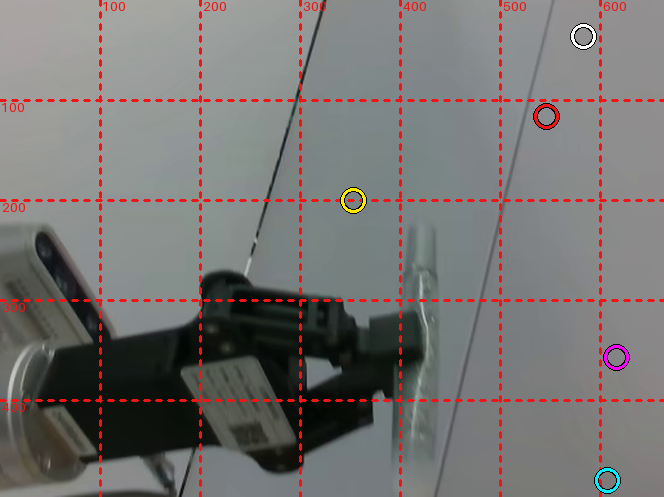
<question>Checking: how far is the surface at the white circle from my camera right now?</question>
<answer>25.9 inches.</answer>
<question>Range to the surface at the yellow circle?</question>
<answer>33.6 inches.</answer>
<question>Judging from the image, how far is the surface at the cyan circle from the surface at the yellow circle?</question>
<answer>16.9 inches.</answer>
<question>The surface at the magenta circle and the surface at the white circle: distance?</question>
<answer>11.0 inches.</answer>
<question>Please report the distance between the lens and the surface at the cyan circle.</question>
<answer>19.9 inches.</answer>
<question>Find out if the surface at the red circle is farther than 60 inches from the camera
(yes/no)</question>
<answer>No.</answer>
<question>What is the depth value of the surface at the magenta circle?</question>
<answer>20.9 inches.</answer>
